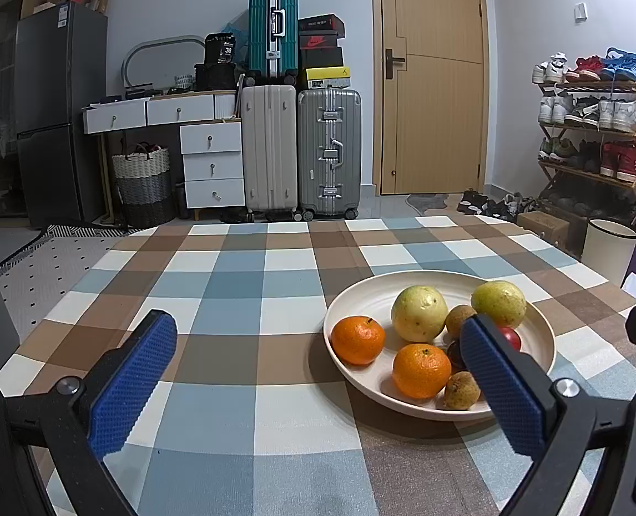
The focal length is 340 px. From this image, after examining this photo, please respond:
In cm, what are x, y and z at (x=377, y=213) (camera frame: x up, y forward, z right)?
(28.5, 218.3, 38.7)

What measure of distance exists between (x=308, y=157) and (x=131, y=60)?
1.56 meters

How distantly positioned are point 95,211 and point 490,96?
323.7 centimetres

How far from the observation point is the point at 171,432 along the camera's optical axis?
19.4cm

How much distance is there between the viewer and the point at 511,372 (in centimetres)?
7.8

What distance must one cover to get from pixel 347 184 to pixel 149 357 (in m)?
1.94

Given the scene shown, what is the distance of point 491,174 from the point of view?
266.6 centimetres

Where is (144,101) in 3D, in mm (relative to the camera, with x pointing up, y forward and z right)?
(873, 1636, -1015)

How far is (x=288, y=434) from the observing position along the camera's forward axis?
203 millimetres

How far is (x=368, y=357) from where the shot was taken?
24.9 centimetres

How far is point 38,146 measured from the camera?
5.355 feet

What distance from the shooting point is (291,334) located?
12.09 inches

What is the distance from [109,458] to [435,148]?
2789 millimetres

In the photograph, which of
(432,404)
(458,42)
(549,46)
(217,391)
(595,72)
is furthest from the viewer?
(458,42)

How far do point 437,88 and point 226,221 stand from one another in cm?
187.8

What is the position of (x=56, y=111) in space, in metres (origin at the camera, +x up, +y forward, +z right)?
(0.870, 1.558, -1.691)

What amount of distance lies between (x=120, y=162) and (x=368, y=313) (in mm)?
2019

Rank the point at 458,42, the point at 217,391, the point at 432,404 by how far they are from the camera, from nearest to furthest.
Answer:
the point at 432,404 → the point at 217,391 → the point at 458,42

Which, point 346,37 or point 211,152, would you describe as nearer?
point 211,152

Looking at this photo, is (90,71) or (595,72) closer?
(595,72)

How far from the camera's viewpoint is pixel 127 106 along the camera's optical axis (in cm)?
163.0

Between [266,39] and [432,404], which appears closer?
[432,404]

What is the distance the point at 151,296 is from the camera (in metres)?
0.36
